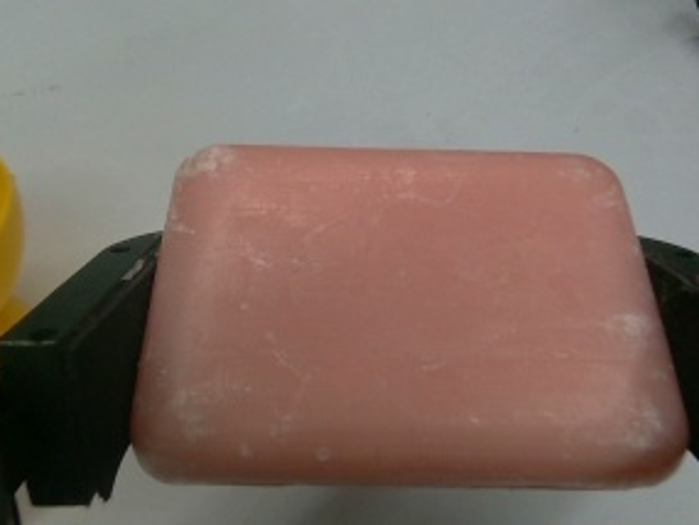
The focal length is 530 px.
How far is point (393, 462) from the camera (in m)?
0.067
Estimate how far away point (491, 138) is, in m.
0.208
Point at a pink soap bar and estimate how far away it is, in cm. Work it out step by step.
Position in the image: (405, 332)
Endpoints: (149, 313), (657, 320)
Apparent size = sqrt((657 - 149)^2 + (320 - 313)^2) = 508 px
Actual size: about 7.3 cm
Distance = focal length * actual size / apparent size = 530 * 7.3 / 508 = 7.6 cm
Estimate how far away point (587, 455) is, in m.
0.067
